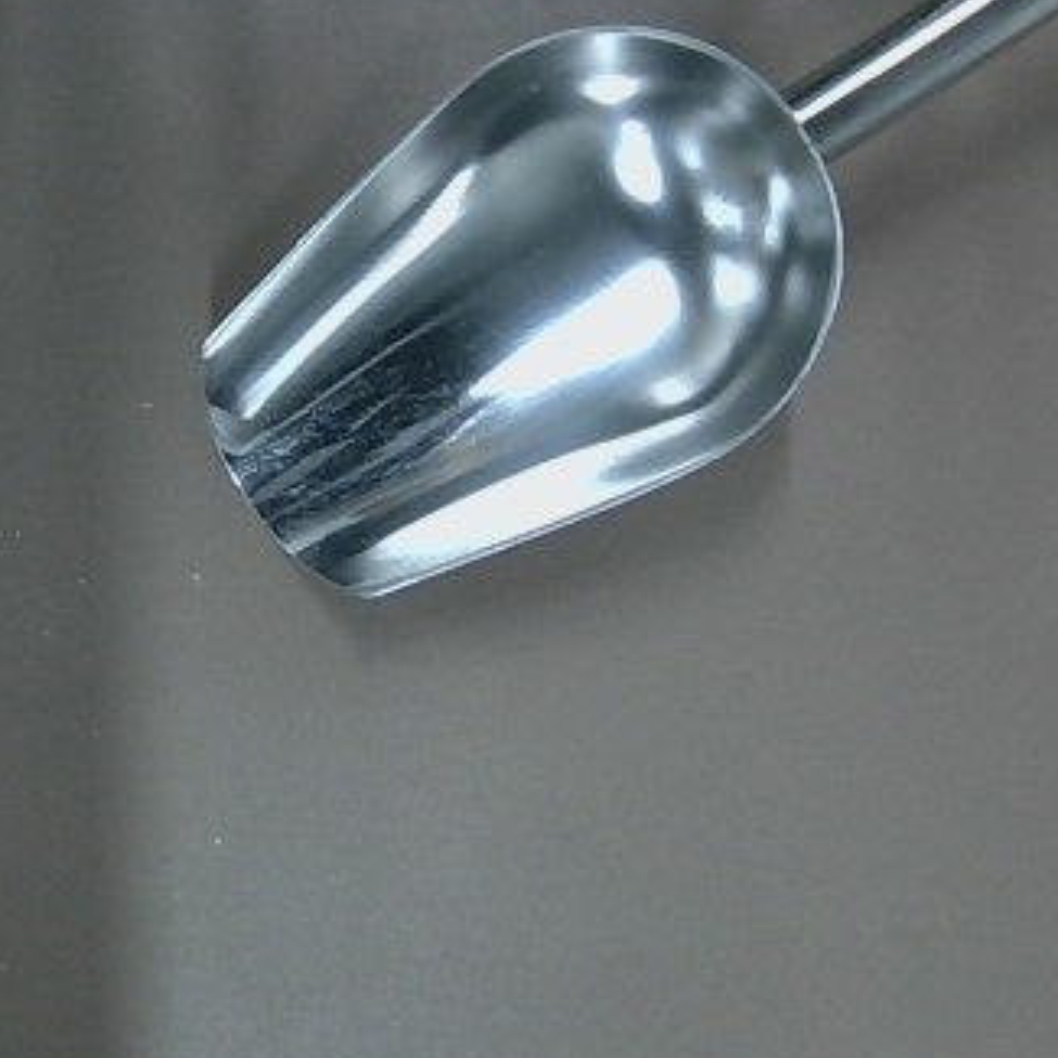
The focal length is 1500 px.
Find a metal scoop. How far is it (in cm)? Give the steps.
Pixel: (571, 291)
Opposite edges: (576, 29), (832, 306)
Apparent size = √((832 - 576)² + (306 - 29)²) = 377 px
Real size ≈ 8.1 cm
Distance = focal length × real size / apparent size = 1500 × 8.1 / 377 = 32.2 cm
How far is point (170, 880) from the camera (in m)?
0.359
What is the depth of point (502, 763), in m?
0.360
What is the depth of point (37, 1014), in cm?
35.9
